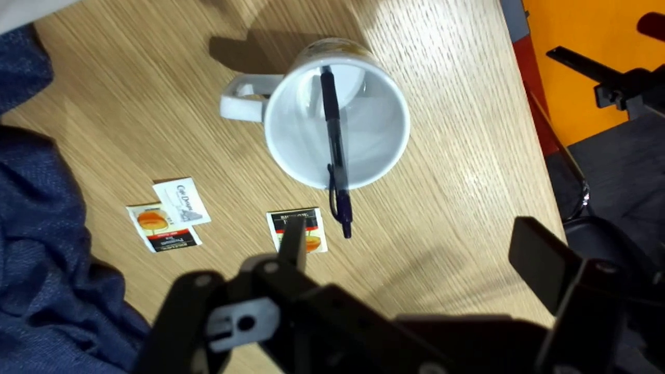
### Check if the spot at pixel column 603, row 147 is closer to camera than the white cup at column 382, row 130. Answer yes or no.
no

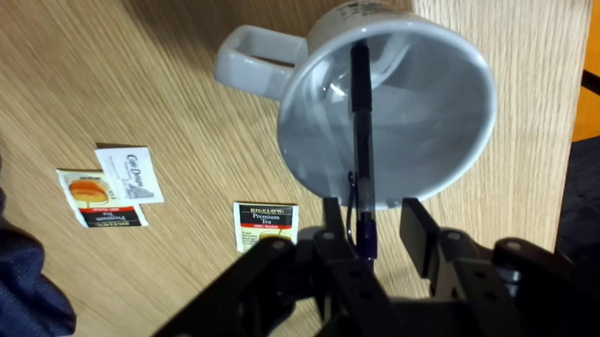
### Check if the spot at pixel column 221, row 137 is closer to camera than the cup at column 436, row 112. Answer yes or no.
no

